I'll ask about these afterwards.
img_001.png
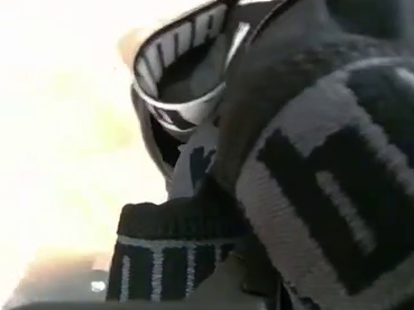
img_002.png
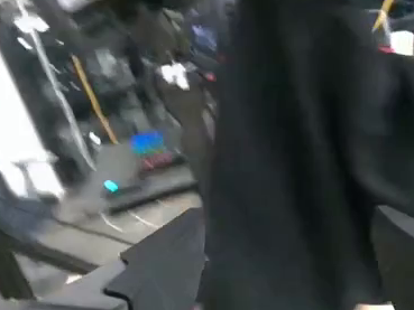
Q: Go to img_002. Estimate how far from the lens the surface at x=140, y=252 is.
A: 7.8cm
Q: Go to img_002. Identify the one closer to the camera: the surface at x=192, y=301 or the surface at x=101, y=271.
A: the surface at x=101, y=271
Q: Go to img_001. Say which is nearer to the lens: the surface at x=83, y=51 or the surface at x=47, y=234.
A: the surface at x=83, y=51
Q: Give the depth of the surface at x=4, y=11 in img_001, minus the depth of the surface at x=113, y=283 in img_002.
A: 13.2cm
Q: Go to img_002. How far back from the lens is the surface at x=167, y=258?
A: 7.5cm
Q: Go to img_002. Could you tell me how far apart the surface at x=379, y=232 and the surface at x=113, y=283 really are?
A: 6.8cm
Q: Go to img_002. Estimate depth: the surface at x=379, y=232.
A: 9.2cm
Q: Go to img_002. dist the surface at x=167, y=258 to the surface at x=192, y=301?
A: 2.5cm
